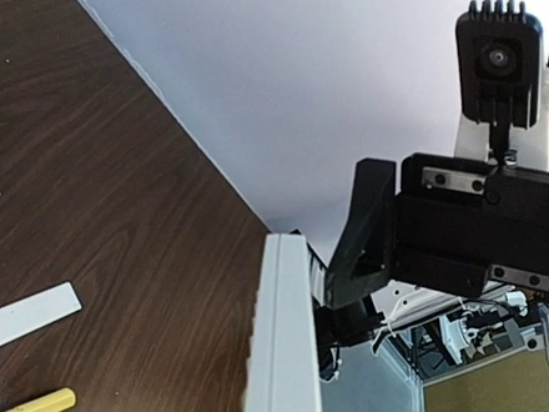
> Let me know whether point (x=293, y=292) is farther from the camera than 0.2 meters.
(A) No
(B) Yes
A
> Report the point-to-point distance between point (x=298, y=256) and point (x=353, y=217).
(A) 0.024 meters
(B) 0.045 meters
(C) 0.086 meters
B
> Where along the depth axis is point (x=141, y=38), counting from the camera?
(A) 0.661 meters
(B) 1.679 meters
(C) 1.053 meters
A
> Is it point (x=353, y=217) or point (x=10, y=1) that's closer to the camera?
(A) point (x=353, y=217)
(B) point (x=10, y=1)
A
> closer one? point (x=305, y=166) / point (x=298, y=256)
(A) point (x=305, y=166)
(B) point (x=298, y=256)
B
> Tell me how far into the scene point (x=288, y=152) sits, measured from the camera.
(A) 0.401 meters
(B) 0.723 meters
B
